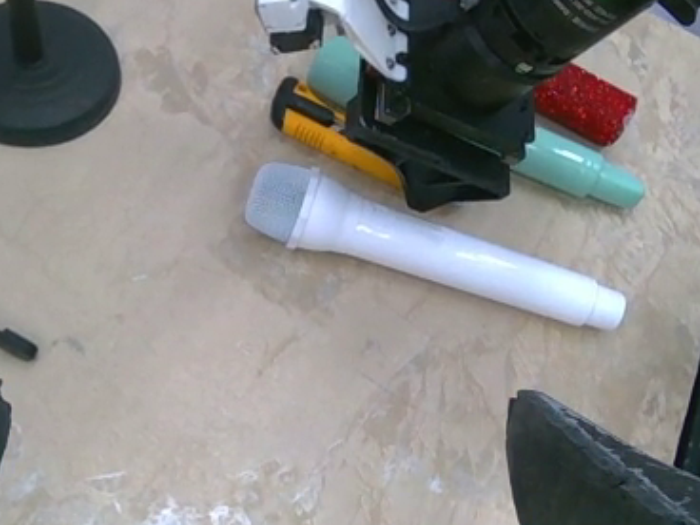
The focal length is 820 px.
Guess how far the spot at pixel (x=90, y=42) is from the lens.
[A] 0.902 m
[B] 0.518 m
[B]
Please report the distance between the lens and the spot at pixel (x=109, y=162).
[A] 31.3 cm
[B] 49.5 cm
[B]
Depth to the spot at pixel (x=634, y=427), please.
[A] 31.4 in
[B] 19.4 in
[B]
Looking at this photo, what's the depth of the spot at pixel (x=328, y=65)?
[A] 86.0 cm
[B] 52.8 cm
[B]
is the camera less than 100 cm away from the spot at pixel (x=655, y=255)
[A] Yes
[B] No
[A]
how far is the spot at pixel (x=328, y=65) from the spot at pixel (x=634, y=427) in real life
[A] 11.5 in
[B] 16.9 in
[A]
